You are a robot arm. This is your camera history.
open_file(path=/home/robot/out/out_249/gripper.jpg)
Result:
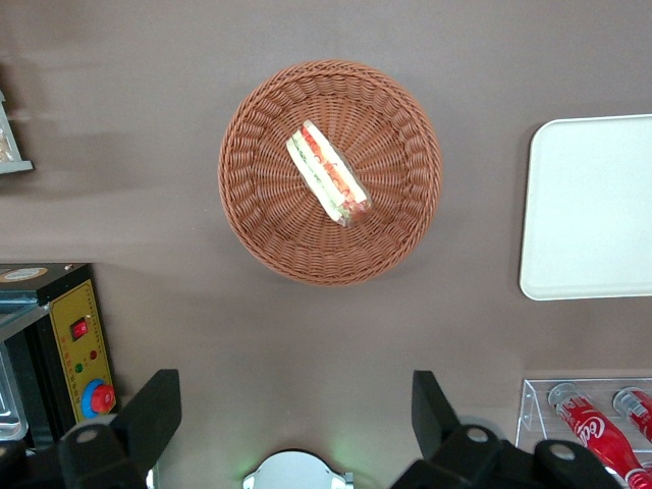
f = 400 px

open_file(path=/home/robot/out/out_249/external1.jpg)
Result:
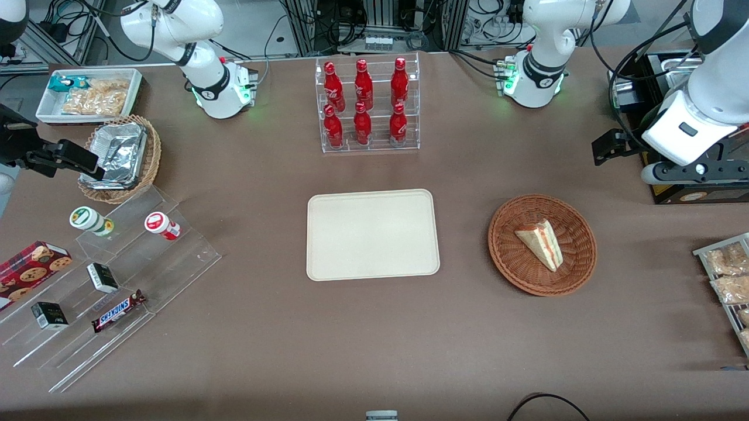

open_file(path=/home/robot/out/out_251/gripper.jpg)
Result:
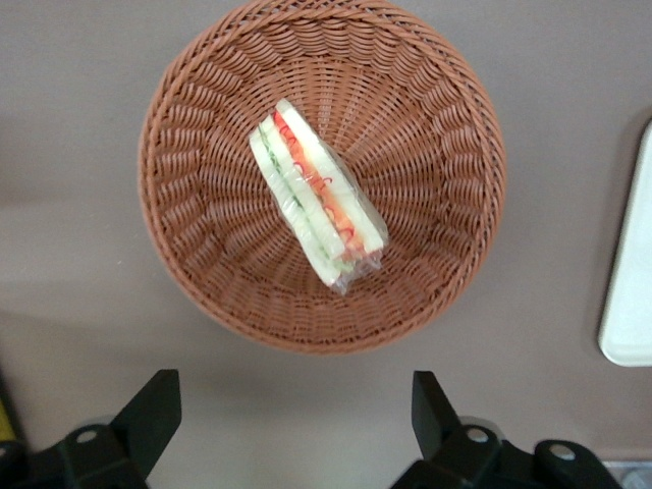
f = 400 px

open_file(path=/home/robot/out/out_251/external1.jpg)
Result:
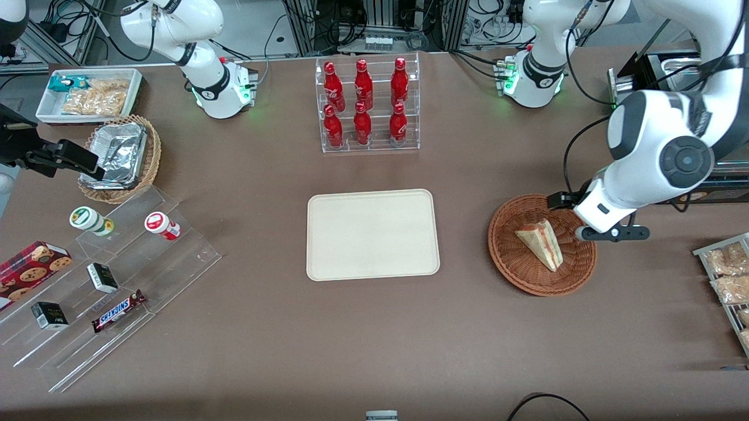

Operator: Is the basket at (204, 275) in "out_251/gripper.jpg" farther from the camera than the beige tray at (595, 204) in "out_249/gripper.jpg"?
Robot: no
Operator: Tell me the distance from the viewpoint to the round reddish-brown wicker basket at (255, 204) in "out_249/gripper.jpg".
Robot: 56.9 centimetres
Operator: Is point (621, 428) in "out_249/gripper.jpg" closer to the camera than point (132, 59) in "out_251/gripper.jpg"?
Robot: no
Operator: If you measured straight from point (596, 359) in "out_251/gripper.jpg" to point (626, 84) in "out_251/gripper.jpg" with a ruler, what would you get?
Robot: 27.8 centimetres
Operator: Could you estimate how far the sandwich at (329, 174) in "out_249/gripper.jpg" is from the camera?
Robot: 47.4 centimetres
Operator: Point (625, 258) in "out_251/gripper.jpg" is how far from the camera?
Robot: 38.2 centimetres
